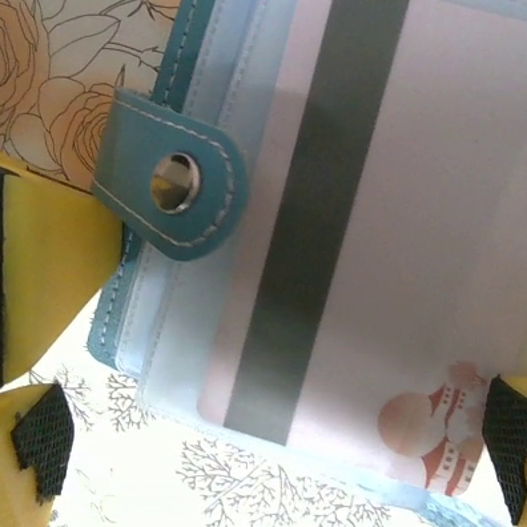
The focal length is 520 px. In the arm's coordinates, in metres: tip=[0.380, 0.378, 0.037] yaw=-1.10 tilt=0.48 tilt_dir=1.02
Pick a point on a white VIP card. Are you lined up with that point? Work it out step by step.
White VIP card: pixel (433, 124)
Where the gripper would land: (285, 394)
Offset right in the picture ≈ 0.026 m
Offset up in the picture ≈ 0.049 m
Picture right, in the arm's axes = (cos(yaw), sin(yaw)) = (cos(-1.10), sin(-1.10)) = (0.454, -0.891)
Picture up, in the arm's axes = (-sin(yaw), cos(yaw)) = (0.891, 0.454)
Move = offset right * picture right + offset up * picture up = 0.026 * (0.454, -0.891) + 0.049 * (0.891, 0.454) = (0.055, -0.001) m
Goal = tip + move = (0.380, 0.378) + (0.055, -0.001) = (0.435, 0.377) m
Length of the move = sqrt(0.055^2 + (-0.001)^2) = 0.055 m
Lined up (within 0.02 m)? 0.055 >= 0.02, so no
